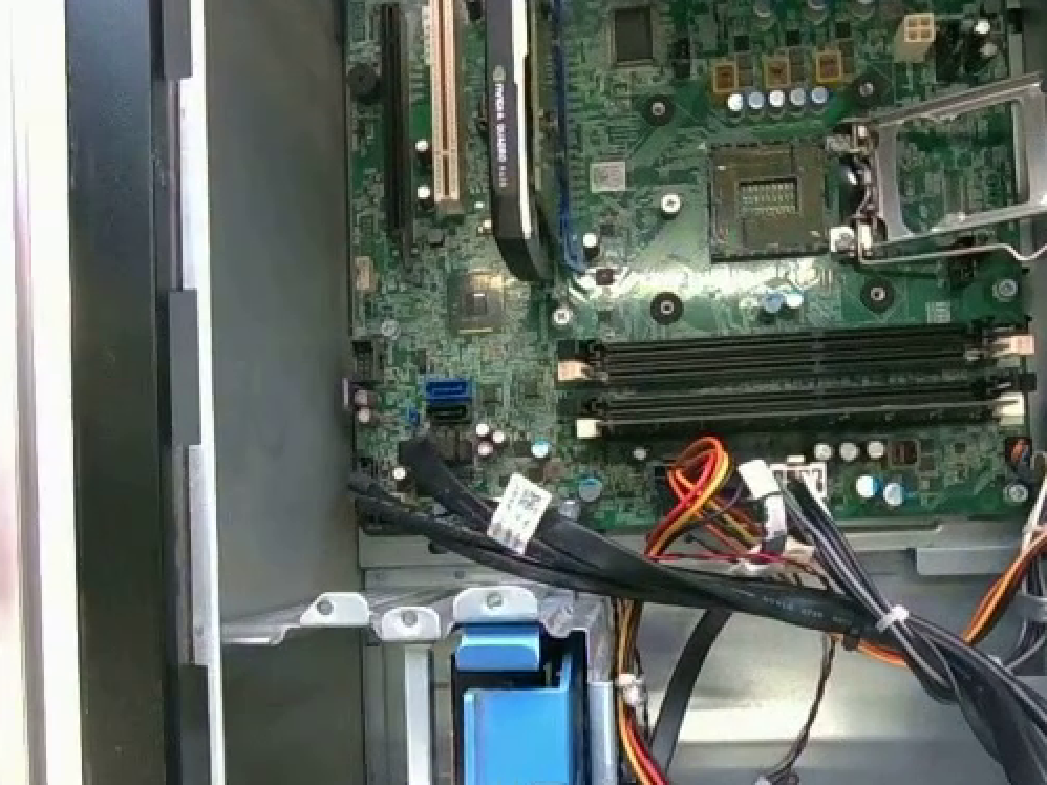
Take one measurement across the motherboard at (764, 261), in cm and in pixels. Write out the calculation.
True span ≈ 24.0 cm
Opposite edges: (353, 261), (1016, 261)
Span in the image = 1016 − 353 = 663 px
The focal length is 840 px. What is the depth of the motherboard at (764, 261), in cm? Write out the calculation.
Depth = focal length × true span / span in the image = 840 × 24.0 / 663 = 30.4 cm
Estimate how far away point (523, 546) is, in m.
0.241
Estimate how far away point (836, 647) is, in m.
0.314
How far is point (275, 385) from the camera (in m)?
0.235
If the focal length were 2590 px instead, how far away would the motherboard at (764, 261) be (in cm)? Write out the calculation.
Depth = focal length × true span / span in the image = 2590 × 24.0 / 663 = 93.8 cm
